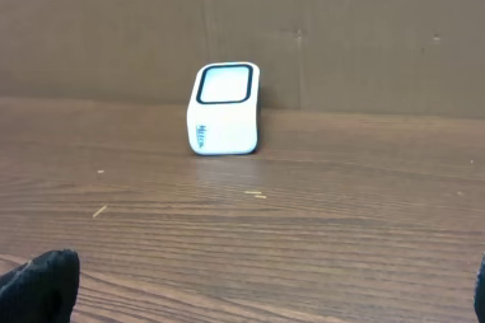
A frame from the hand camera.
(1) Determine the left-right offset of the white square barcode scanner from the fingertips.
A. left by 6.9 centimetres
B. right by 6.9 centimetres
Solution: A
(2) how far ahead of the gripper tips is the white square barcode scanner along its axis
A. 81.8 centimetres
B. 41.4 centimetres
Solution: B
